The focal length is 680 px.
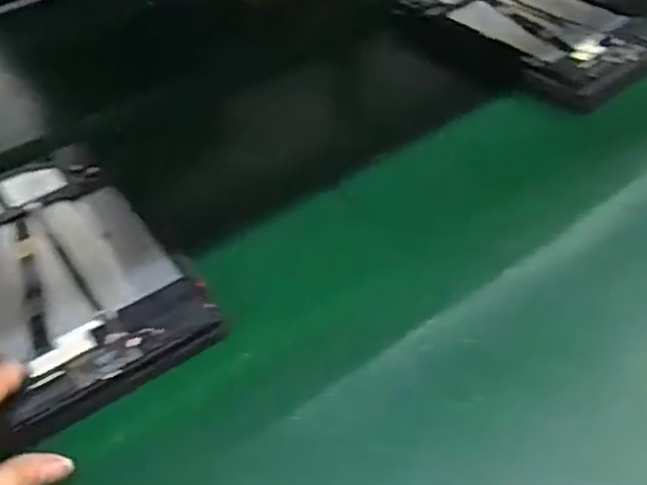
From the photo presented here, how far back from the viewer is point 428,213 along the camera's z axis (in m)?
0.540

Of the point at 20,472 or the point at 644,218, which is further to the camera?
the point at 644,218

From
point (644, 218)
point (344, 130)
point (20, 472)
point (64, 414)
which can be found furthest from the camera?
point (344, 130)

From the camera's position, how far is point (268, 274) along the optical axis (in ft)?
1.589

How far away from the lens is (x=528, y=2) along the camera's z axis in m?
0.725

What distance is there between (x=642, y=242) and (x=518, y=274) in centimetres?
9.7

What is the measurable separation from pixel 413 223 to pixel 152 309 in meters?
0.213

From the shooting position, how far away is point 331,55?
1.027 m

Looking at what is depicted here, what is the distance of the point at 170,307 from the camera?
43.4 cm

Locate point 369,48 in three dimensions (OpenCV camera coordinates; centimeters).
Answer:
(6.9, -28.7, 101.4)

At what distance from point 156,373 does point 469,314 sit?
203mm

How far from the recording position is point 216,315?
1.422 feet

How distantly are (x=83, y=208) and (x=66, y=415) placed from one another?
181 millimetres

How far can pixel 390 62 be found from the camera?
994 mm

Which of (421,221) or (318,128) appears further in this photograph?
(318,128)

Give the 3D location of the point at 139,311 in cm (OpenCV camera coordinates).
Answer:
(-11.7, 4.4, 43.4)

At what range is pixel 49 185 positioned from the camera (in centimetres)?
54.7

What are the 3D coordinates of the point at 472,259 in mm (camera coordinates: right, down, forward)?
(110, 13, 501)

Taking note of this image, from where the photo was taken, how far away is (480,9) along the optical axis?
693 mm

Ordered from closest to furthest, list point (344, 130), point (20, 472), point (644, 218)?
point (20, 472)
point (644, 218)
point (344, 130)

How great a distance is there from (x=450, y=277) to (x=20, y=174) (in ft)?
1.158

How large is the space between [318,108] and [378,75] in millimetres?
111
